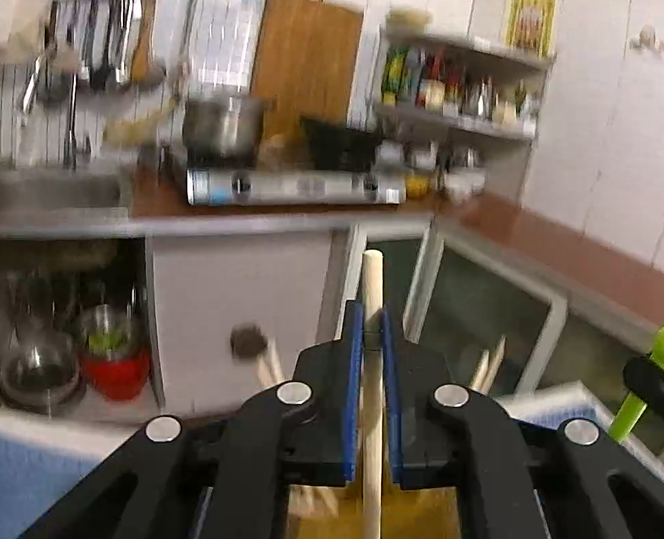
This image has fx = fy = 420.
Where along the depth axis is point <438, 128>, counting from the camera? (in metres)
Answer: 1.89 m, roughly.
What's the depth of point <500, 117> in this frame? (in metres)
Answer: That's 1.50 m.
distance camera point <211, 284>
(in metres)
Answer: Maybe 1.14 m.
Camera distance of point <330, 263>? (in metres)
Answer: Somewhere near 1.32 m.
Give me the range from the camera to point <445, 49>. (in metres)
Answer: Maybe 1.52 m.
